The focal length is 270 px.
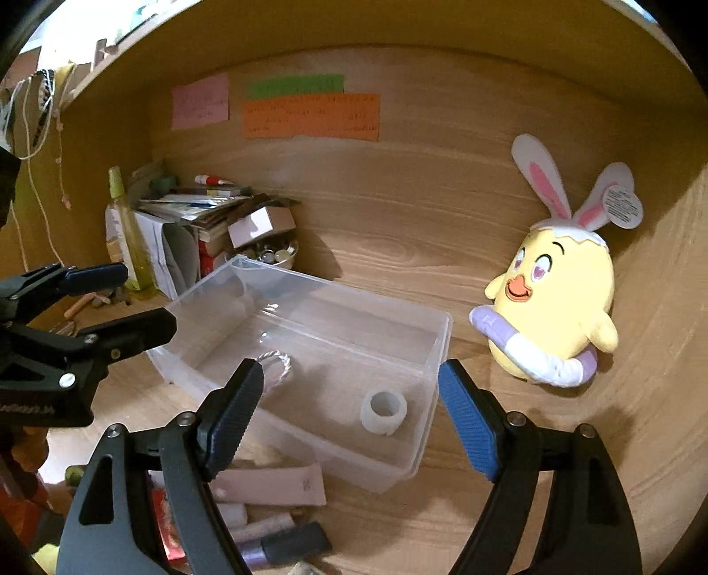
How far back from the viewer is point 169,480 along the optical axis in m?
0.04

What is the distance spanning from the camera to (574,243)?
192mm

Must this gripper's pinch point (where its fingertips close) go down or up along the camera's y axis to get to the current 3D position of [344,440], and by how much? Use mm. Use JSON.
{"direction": "down", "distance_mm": 93}

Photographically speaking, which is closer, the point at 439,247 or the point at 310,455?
the point at 310,455

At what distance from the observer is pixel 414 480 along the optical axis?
0.604ft

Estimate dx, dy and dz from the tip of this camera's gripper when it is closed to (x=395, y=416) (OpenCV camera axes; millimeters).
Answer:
(37, 66, 79)

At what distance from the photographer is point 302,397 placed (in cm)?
25.1

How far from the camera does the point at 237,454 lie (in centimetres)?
19.5

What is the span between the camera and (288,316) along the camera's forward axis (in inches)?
13.30

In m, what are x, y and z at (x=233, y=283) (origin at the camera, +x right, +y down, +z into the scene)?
(-0.142, -0.013, 0.316)

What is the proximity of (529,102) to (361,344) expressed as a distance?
36.3 centimetres

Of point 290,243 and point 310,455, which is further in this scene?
point 290,243

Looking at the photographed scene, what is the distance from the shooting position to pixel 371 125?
11.68 inches

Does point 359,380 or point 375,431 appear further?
point 359,380

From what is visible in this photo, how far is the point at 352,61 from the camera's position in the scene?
0.25m

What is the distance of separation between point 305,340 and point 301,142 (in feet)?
0.88

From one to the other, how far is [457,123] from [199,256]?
0.40 metres

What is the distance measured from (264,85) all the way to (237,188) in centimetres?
16.8

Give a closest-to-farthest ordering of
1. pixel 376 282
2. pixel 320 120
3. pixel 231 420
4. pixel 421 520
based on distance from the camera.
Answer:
pixel 231 420 < pixel 421 520 < pixel 320 120 < pixel 376 282

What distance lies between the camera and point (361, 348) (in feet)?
1.01

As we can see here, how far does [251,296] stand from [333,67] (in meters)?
0.32

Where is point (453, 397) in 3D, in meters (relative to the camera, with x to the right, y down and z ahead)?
(0.039, 0.039, 0.092)

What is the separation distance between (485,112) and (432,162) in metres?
0.10

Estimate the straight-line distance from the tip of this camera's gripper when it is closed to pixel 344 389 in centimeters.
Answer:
14.6

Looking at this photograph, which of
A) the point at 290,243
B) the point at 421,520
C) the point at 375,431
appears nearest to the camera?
the point at 421,520

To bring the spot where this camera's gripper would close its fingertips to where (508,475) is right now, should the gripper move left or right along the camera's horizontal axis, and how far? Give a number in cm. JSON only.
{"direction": "right", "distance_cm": 3.8}

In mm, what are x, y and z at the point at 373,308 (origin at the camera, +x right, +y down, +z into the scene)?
(25, 14, 276)
